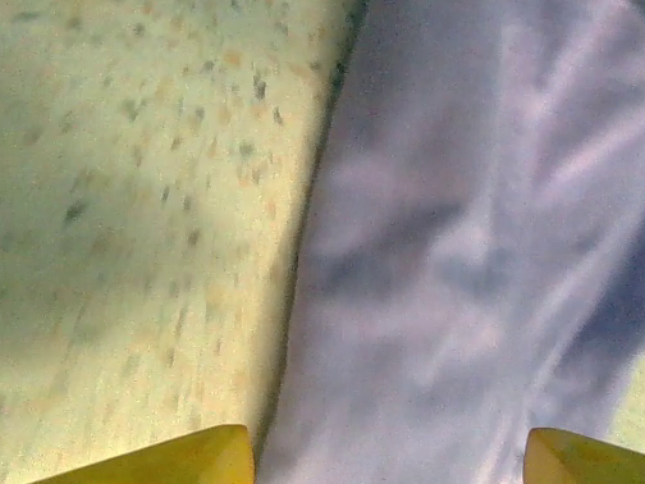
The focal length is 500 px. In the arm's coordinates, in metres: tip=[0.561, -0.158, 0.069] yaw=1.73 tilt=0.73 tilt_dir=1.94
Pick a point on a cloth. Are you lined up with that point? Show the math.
Cloth: at (509, 238)
Spot straight below the gripper: (258, 354)
Error right in the picture ≈ 0.085 m
Error up in the picture ≈ 0.019 m
Picture right, in the arm's axes = (cos(yaw), sin(yaw)) = (cos(1.73), sin(1.73)) = (-0.159, 0.987)
Picture up, in the arm's axes = (-sin(yaw), cos(yaw)) = (-0.987, -0.159)
Move = error right × picture right + error up × picture up = 0.085 × (-0.159, 0.987) + 0.019 × (-0.987, -0.159) = (-0.032, 0.081) m
Goal = tip + move = (0.561, -0.158) + (-0.032, 0.081) = (0.529, -0.077) m
Length of the move = √((-0.032)² + 0.081²) = 0.087 m
Lined up (within 0.02 m)? 0.087 ≥ 0.02, so no
